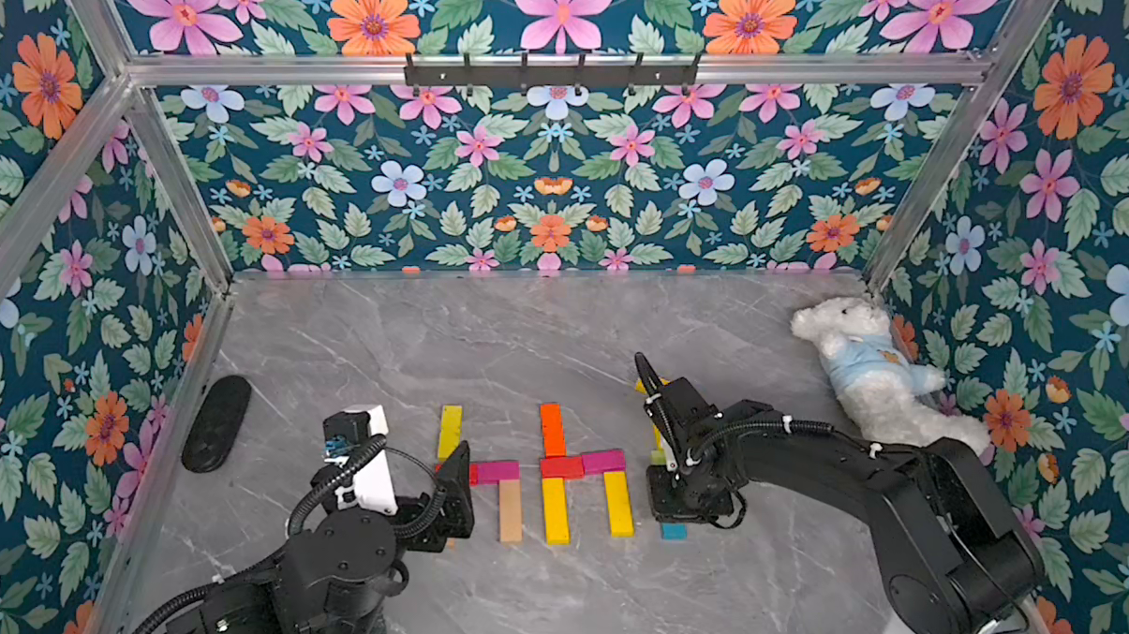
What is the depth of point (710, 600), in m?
0.870
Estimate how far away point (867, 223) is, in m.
1.185
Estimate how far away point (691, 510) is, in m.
0.841
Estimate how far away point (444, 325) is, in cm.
116.2
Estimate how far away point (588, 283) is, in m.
1.220
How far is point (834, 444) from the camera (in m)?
0.589
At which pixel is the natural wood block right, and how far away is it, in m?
(512, 492), 0.953 m
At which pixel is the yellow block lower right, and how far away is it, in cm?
(554, 492), 95.2 cm
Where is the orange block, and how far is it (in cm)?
(553, 423), 102.6 cm
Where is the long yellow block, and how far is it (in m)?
(452, 421), 1.025 m
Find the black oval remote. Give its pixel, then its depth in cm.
(211, 438), 98.0 cm
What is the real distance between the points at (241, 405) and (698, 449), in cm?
68.5
